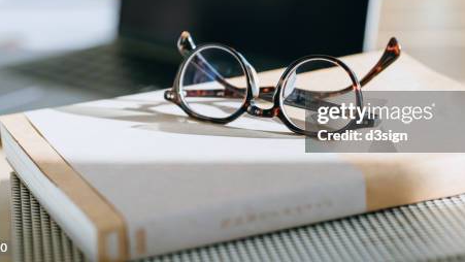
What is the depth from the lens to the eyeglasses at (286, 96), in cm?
91.9
